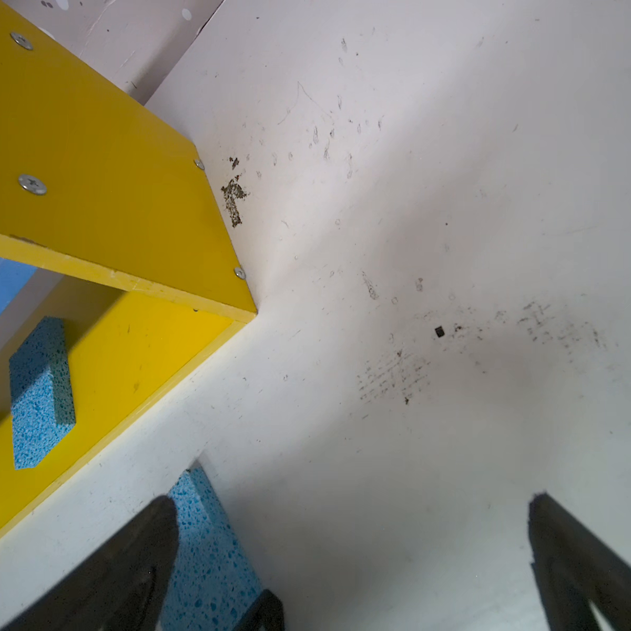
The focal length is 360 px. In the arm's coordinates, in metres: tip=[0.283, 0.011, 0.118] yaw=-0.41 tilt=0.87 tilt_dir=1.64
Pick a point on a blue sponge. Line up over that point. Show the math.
Blue sponge: at (37, 364)
Spot straight below the gripper: (449, 465)
Error right in the image ≈ -0.401 m
Error up in the image ≈ 0.073 m
Image right, in the arm's axes = (cos(yaw), sin(yaw)) = (cos(-0.41), sin(-0.41)) = (0.917, -0.399)
Image up, in the arm's axes = (-sin(yaw), cos(yaw)) = (0.399, 0.917)
Move = error right * image right + error up * image up = -0.401 * (0.917, -0.399) + 0.073 * (0.399, 0.917) = (-0.339, 0.227) m
New position = tip + move = (0.283, 0.011) + (-0.339, 0.227) = (-0.056, 0.238) m
Length of the move = sqrt((-0.339)^2 + 0.227^2) = 0.408 m
Lined up before the move (within 0.02 m)? 0.408 >= 0.02, so no
